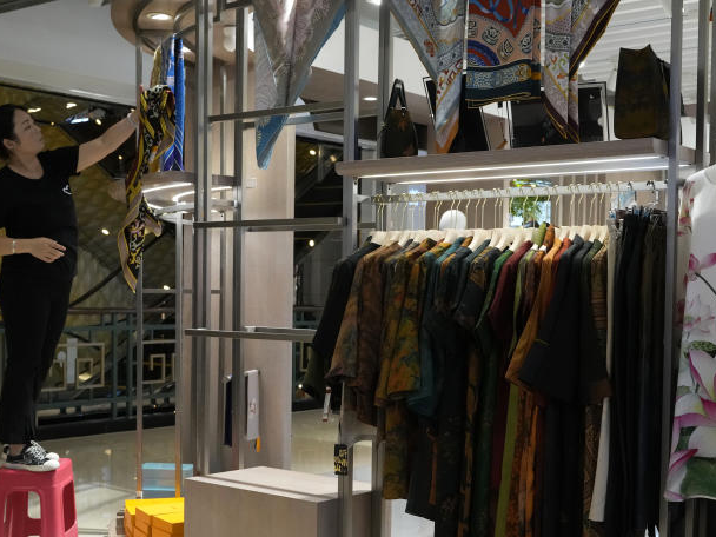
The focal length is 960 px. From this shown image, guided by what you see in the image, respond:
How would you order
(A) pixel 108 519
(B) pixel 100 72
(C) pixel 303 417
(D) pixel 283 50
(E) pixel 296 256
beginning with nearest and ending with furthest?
(D) pixel 283 50 → (A) pixel 108 519 → (B) pixel 100 72 → (C) pixel 303 417 → (E) pixel 296 256

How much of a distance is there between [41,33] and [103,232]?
13.4ft

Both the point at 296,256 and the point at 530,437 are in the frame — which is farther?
the point at 296,256

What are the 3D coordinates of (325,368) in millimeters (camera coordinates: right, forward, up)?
(-108, 3191, -333)

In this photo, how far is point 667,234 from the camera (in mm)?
2518

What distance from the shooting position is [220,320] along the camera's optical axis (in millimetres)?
4168

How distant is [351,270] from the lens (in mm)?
3118

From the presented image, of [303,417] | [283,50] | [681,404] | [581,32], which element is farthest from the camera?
[303,417]

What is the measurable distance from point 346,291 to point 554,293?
0.77 meters

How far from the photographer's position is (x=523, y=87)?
2.87 meters

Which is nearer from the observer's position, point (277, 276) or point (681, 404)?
point (681, 404)

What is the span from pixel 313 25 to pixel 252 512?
1850 millimetres

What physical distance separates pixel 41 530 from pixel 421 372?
209 centimetres

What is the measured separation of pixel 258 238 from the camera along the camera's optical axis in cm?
505

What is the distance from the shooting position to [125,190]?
14.2 feet

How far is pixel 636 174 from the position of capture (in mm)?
8446

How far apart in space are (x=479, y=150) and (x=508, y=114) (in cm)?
15

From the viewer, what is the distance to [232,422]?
4310 millimetres

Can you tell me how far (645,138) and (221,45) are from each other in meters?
2.72

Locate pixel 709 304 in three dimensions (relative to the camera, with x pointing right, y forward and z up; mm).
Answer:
(864, 2315, -88)

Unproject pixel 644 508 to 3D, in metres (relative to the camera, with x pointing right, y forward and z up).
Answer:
(0.75, 2.46, -0.63)

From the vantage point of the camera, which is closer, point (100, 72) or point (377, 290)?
point (377, 290)

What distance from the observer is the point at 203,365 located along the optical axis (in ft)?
12.9
